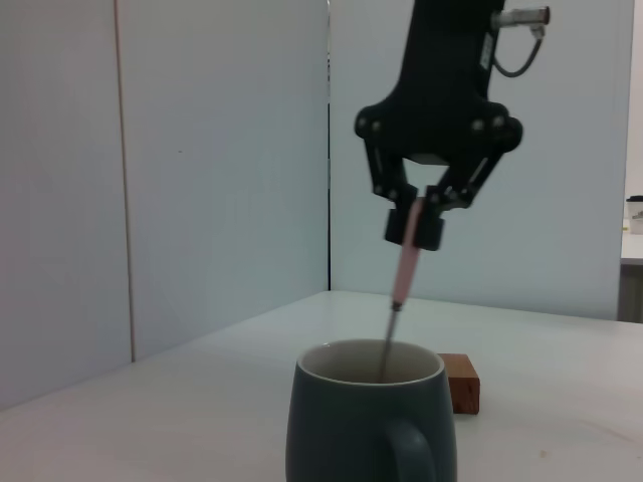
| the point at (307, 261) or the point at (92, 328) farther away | The point at (307, 261) |
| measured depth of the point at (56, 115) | 52.5 centimetres |
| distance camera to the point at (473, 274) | 84.1 centimetres |
